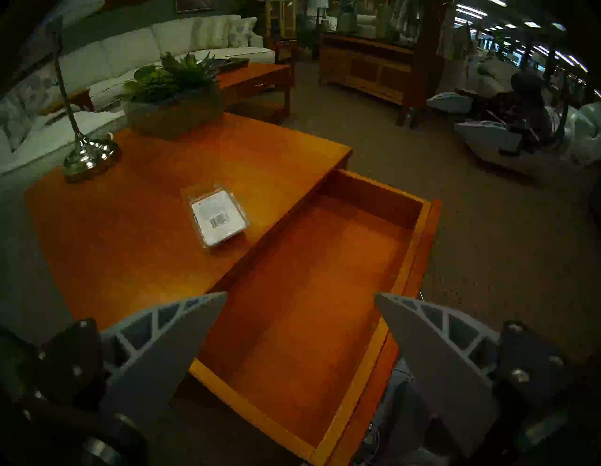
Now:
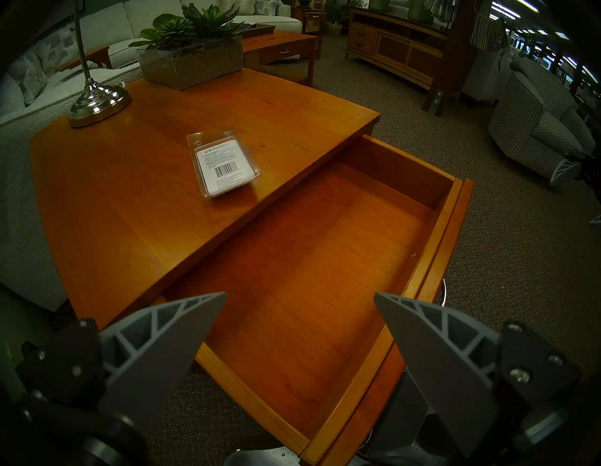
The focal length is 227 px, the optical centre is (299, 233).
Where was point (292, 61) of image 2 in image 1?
[268, 90]
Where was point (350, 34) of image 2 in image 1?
[322, 59]
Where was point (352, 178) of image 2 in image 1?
[333, 208]
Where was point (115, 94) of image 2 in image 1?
[105, 148]
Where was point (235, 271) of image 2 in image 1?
[236, 307]
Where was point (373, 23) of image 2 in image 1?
[343, 45]
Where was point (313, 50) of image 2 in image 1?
[288, 79]
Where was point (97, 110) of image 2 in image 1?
[90, 165]
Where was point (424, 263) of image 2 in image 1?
[400, 284]
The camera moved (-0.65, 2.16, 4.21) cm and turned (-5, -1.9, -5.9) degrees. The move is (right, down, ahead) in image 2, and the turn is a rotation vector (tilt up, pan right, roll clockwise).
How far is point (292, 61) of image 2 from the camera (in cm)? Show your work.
Same point in image 1: (268, 90)
Lens distortion: too large to triangulate
Depth by eye ~ 250.7 cm
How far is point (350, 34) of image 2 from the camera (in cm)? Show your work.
Same point in image 1: (322, 59)
Lens distortion: too large to triangulate
Depth by eye ~ 257.8 cm
